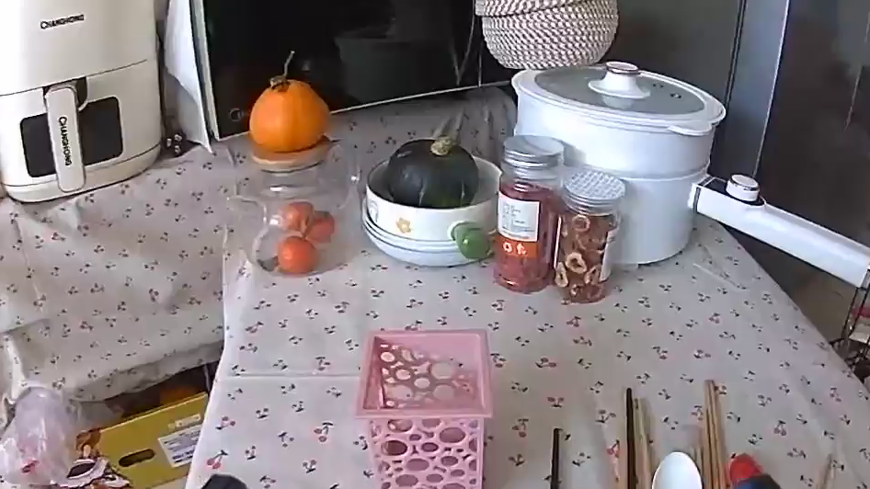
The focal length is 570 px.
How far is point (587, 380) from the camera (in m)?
0.469
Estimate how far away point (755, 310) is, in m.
0.554
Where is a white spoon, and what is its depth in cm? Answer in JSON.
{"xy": [679, 483], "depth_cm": 36.7}
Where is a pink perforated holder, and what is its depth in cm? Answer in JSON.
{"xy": [423, 383], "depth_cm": 37.8}
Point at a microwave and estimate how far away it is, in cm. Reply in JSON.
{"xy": [357, 2], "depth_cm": 58.0}
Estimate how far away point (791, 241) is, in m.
0.500
